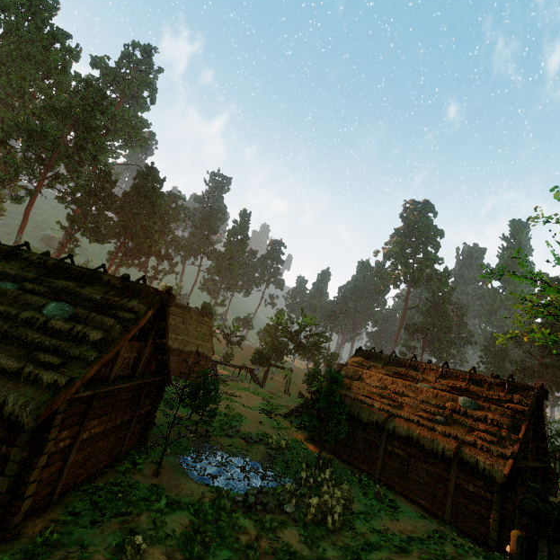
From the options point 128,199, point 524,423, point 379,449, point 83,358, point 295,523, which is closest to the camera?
point 83,358

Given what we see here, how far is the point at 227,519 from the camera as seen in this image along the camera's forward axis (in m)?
10.7

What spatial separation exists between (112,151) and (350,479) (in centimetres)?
7979

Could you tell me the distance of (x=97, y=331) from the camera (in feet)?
33.9

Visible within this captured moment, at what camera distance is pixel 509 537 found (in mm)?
12448

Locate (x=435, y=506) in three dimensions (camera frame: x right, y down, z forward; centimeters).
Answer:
(802, 1170, 1475)

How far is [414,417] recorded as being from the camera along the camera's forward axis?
674 inches

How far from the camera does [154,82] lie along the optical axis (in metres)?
72.8

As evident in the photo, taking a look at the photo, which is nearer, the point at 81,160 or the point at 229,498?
the point at 229,498

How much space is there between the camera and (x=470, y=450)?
14329mm

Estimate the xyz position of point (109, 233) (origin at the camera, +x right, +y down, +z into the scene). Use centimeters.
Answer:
(-3213, -878, 5417)

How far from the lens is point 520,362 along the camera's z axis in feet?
205

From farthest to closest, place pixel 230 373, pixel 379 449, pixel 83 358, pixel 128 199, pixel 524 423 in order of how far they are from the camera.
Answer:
pixel 128 199 → pixel 230 373 → pixel 379 449 → pixel 524 423 → pixel 83 358

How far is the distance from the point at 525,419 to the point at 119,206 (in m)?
59.7

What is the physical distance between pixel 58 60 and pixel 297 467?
253 ft

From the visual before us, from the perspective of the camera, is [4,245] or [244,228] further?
[244,228]

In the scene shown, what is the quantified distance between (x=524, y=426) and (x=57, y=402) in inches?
800

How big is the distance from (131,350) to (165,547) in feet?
23.3

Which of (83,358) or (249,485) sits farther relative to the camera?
(249,485)

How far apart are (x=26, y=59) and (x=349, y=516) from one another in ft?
257

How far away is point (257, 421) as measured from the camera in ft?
78.0

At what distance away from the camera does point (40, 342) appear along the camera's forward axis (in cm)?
958

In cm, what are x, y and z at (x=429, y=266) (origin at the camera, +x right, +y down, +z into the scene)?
(3589, -324, 6924)
